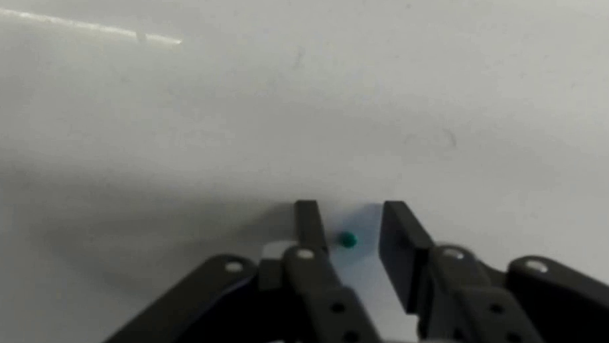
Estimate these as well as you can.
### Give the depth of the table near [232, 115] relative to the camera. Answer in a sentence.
The table near [232, 115] is at a depth of 16.4 centimeters.

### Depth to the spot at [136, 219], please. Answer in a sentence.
Looking through the camera, the spot at [136, 219] is about 17.3 centimeters away.

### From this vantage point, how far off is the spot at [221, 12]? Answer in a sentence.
The depth of the spot at [221, 12] is 15.3 centimeters.

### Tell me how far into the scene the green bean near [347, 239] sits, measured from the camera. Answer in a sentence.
The picture puts the green bean near [347, 239] at a depth of 18.3 centimeters.

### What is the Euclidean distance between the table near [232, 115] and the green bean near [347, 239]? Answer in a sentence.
The distance of the table near [232, 115] from the green bean near [347, 239] is about 6.3 centimeters.

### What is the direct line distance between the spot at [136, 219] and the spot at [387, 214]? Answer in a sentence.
The distance separating the spot at [136, 219] and the spot at [387, 214] is roughly 8.9 centimeters.

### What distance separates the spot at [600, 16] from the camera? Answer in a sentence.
The depth of the spot at [600, 16] is 16.6 centimeters.

